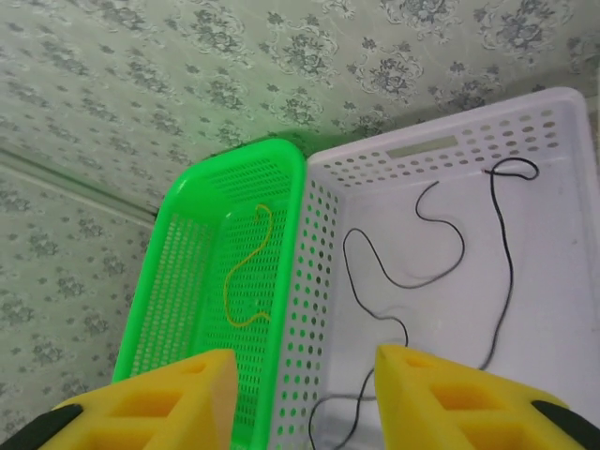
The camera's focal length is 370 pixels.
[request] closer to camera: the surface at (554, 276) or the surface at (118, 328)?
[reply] the surface at (554, 276)
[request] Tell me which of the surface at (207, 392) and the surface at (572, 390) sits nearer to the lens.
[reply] the surface at (207, 392)
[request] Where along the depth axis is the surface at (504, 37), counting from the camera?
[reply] 11.9 inches
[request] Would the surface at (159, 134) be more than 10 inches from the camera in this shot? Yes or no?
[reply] yes
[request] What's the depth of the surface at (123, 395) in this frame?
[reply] 2.7 inches
